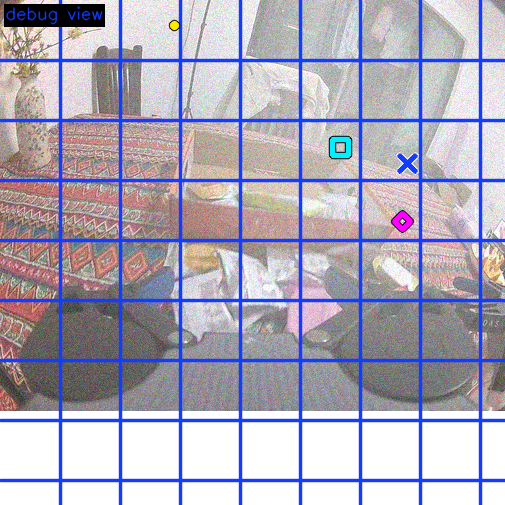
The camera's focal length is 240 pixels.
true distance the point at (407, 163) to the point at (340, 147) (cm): 112.9
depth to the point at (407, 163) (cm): 240.3
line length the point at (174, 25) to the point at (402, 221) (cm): 165.3
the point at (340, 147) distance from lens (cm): 330.1
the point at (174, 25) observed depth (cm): 114.5
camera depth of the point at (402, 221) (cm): 48.1
